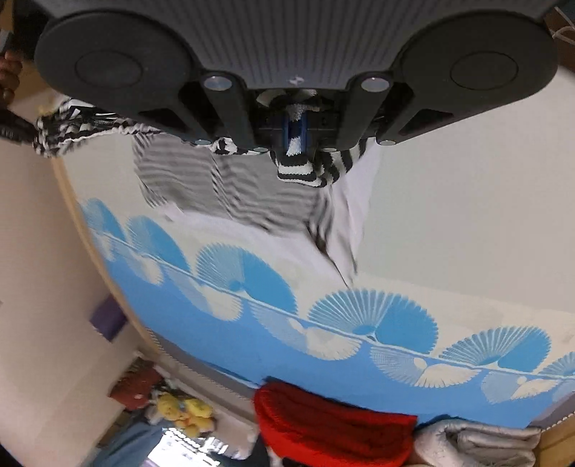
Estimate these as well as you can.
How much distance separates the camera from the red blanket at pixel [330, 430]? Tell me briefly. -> Around 66.2 cm.
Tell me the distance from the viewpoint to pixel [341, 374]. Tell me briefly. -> I'd estimate 64.9 cm.
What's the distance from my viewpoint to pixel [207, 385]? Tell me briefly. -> The depth is 126.3 cm.
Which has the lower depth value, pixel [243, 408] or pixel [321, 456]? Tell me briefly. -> Should be pixel [321, 456].
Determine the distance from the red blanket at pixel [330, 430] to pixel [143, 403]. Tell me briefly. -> The distance is about 135.9 cm.
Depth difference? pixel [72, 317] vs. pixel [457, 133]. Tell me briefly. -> Around 86.9 cm deeper.
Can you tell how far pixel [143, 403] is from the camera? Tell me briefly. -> Around 125.9 cm.
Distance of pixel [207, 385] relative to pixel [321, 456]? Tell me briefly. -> 90.4 cm
